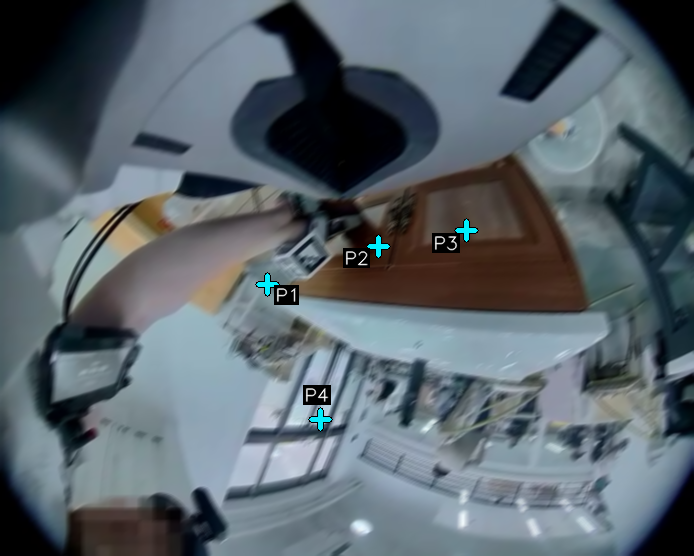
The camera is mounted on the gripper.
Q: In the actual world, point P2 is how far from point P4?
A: 16.2 ft.
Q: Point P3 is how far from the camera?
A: 0.8 ft.
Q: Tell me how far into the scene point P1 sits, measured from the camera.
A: 7.5 ft.
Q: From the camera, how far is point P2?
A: 1.2 ft.
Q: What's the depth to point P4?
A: 11.7 ft.
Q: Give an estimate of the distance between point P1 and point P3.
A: 8.0 ft.
